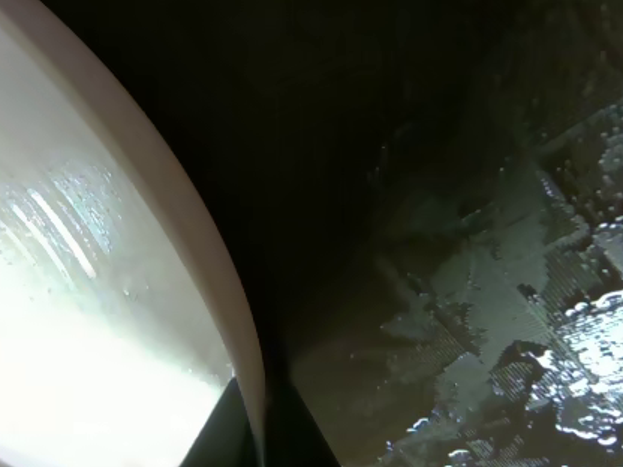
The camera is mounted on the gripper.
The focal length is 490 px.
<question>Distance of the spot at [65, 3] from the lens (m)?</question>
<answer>About 0.071 meters</answer>
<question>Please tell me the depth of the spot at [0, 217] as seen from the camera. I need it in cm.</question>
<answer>About 9.2 centimeters</answer>
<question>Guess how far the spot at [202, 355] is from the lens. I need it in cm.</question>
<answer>About 9.3 centimeters</answer>
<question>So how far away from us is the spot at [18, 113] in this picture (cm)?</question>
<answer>About 7.7 centimeters</answer>
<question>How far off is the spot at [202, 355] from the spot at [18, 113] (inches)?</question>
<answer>About 2.2 inches</answer>
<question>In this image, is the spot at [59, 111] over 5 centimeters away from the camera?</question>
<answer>Yes</answer>
